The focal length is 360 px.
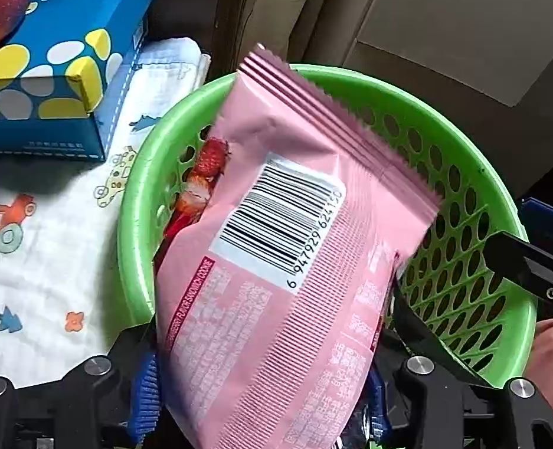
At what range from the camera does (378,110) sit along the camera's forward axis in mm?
275

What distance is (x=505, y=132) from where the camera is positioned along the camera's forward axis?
671 mm

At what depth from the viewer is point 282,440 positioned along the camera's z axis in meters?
0.073

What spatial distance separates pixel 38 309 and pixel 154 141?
0.121 metres

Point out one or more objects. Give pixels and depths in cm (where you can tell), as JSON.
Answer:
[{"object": "pink snack bag", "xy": [287, 277], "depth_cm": 8.2}, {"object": "green mesh basket", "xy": [140, 218]}, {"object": "blue spotted tissue box", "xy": [22, 82], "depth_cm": 15.1}]

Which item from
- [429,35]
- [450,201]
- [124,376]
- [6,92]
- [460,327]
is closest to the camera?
[124,376]

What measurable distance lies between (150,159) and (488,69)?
0.619 m

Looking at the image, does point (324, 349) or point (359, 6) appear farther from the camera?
point (359, 6)

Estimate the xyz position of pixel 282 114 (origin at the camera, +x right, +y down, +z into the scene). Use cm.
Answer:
(0.2, -2.9, 9.3)

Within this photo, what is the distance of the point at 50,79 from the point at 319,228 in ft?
0.536

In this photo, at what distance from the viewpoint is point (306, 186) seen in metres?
0.090

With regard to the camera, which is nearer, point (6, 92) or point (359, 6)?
point (6, 92)

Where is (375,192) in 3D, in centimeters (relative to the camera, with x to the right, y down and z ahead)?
(2.8, -0.9, 9.9)

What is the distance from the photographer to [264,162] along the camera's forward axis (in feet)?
0.304

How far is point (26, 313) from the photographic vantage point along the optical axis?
0.172 meters

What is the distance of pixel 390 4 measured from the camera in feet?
1.517

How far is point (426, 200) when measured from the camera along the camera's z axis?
0.347ft

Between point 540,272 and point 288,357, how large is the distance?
113 mm
